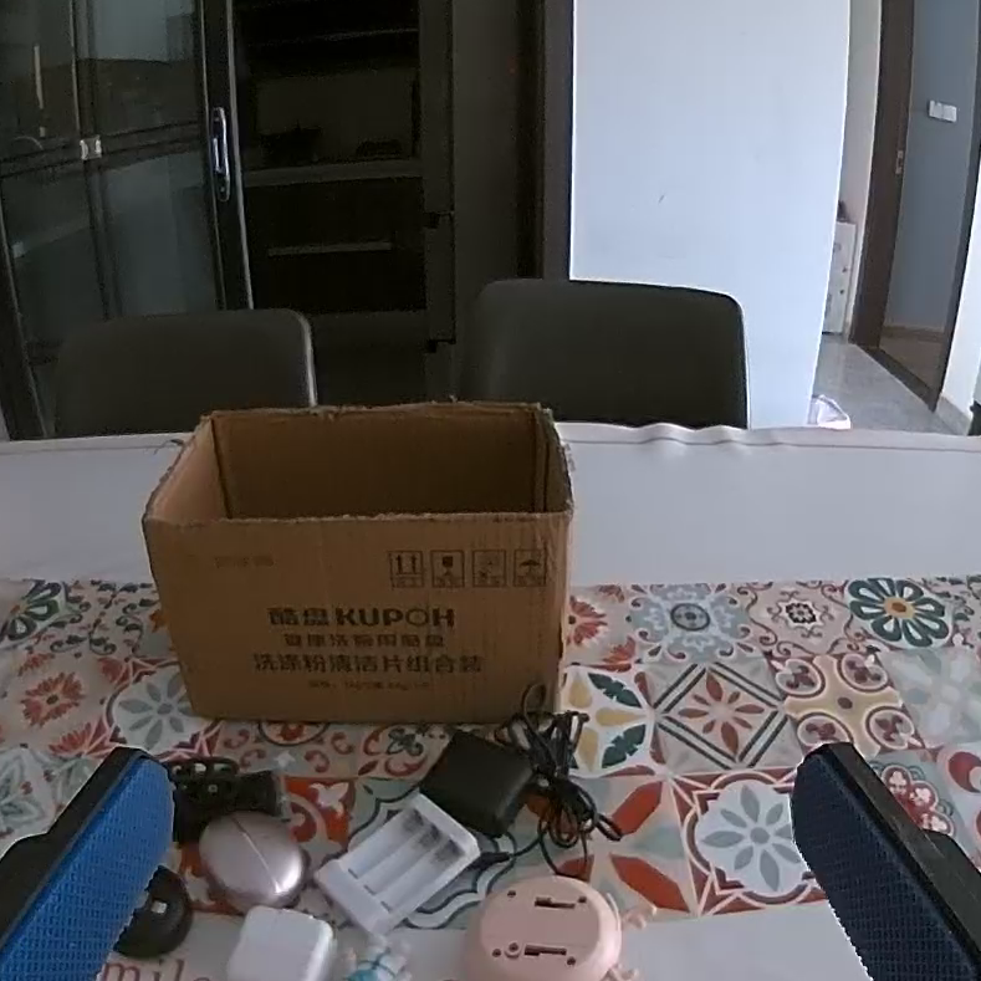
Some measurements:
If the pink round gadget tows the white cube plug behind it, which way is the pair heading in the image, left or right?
right
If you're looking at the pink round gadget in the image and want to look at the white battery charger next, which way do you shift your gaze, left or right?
left
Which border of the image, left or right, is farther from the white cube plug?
right
